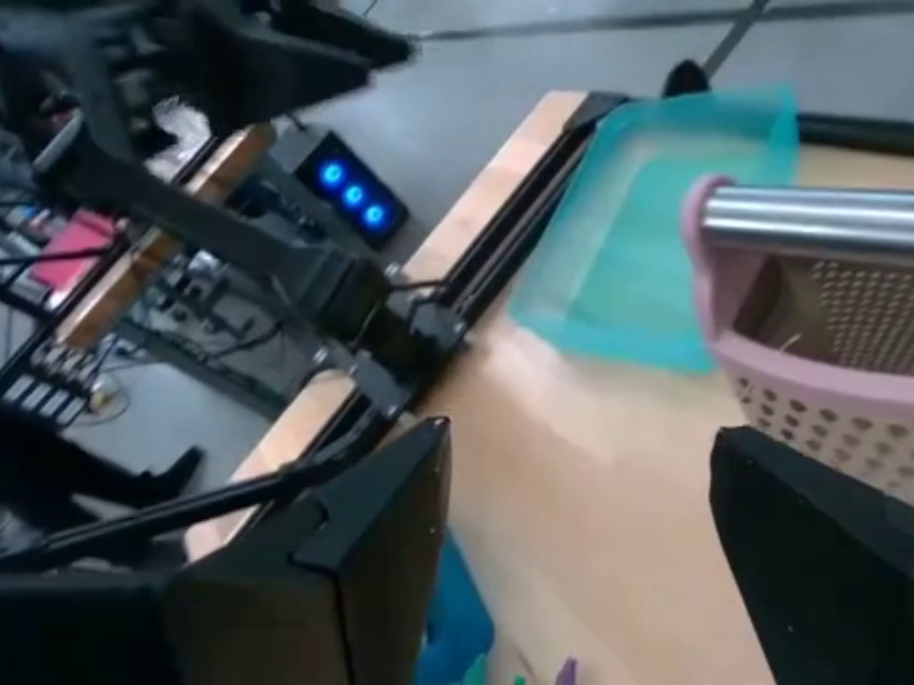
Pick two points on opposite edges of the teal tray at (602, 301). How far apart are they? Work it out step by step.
Physical span ~ 26.6 cm
Edges: (601, 357), (712, 93)
Apparent span = sqrt((712 - 601)**2 + (357 - 93)**2) = 286 px
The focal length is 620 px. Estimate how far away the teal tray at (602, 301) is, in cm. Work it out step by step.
Depth = focal length * physical span / apparent span = 620 * 26.6 / 286 = 57.7 cm
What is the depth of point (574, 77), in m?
2.542
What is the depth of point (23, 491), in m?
1.763
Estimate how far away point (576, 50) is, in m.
2.662
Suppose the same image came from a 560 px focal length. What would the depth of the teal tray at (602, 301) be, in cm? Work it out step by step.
Depth = focal length * physical span / apparent span = 560 * 26.6 / 286 = 52.1 cm
